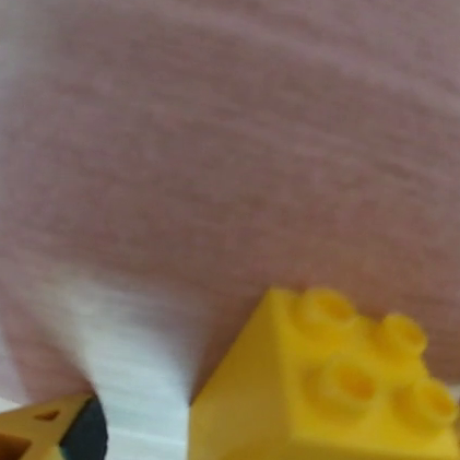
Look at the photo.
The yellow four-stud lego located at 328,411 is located forty-three millimetres from the end effector's fingertips.
